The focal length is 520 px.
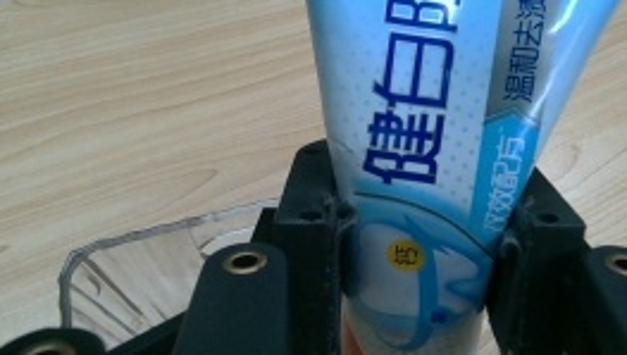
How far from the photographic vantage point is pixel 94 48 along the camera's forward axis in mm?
310

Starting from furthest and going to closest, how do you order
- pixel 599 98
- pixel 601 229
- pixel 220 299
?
1. pixel 599 98
2. pixel 601 229
3. pixel 220 299

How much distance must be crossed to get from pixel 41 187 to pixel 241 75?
11.7 cm

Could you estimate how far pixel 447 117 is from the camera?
77 mm

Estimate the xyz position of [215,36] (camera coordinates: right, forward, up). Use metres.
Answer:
(-0.059, 0.316, 0.086)

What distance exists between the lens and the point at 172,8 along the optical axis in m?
0.33

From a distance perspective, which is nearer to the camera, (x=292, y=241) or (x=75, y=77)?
(x=292, y=241)

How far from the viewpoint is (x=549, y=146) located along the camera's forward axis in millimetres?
273

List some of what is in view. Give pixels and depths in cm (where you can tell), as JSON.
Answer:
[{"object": "light-blue toothpaste tube", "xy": [423, 70], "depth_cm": 7.5}, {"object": "clear plastic cup", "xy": [129, 265]}]

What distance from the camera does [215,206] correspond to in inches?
10.09

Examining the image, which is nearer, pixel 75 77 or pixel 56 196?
pixel 56 196

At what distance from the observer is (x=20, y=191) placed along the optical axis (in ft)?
0.86

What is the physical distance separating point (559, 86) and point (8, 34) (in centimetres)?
33.3

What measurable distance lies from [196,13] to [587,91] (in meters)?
0.24

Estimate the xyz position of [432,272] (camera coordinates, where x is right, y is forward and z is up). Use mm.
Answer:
(19, 83, -15)

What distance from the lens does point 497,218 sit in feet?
0.26

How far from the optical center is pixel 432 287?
0.08 metres

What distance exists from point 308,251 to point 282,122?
0.682 ft
